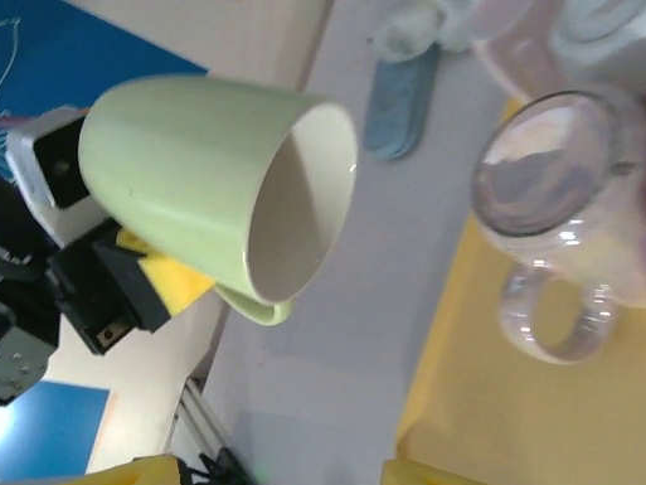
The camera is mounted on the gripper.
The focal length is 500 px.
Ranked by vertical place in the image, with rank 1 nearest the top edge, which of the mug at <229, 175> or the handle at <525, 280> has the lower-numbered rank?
the mug
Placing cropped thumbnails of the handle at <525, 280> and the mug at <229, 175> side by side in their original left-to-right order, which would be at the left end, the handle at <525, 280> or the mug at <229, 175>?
the mug
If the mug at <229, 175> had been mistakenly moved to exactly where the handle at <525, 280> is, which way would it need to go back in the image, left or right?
left
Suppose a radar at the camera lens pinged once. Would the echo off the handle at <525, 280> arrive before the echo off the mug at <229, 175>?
no
